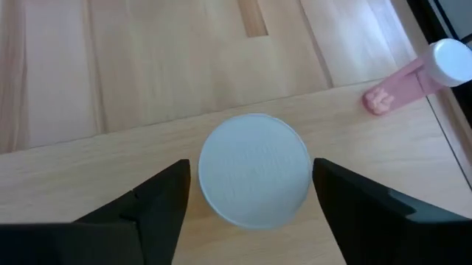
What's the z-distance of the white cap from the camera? Around 4.0 inches
